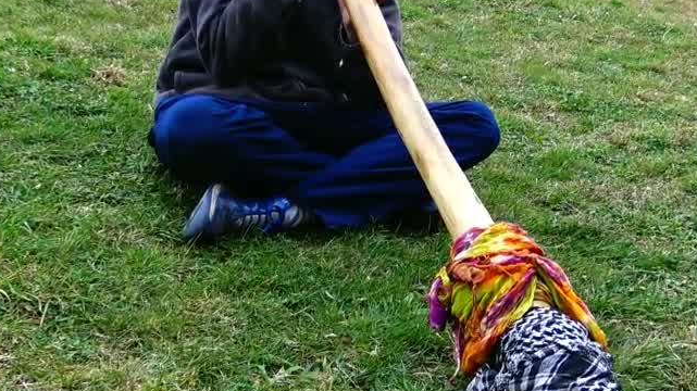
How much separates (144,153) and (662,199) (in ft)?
6.40

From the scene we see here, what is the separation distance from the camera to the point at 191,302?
91.7 inches

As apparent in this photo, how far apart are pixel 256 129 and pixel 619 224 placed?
1324mm

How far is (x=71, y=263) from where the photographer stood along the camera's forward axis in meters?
2.49

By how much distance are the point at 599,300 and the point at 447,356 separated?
58 cm

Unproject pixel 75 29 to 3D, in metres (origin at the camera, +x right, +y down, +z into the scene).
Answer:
(-1.54, -0.94, 5.19)

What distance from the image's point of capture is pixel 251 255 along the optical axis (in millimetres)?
2594

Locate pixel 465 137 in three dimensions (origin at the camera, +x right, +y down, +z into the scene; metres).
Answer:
(0.39, -0.19, 2.94)

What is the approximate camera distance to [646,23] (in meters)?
7.36

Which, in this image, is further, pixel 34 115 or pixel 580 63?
pixel 580 63

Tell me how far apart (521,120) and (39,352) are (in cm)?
289

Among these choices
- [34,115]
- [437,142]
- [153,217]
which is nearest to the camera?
[437,142]

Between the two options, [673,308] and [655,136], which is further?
[655,136]

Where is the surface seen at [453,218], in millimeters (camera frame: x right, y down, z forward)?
(260, 57, 2218)

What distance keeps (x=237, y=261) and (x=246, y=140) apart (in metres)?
0.36

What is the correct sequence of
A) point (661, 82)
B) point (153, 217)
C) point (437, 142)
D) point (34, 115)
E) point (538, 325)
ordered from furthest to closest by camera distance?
point (661, 82) → point (34, 115) → point (153, 217) → point (437, 142) → point (538, 325)

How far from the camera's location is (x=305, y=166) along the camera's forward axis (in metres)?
2.82

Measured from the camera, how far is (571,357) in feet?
5.87

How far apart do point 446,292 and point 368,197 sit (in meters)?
0.83

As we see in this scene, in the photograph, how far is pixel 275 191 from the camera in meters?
2.84

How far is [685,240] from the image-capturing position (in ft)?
9.79

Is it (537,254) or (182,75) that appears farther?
(182,75)

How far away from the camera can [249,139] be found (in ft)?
8.81
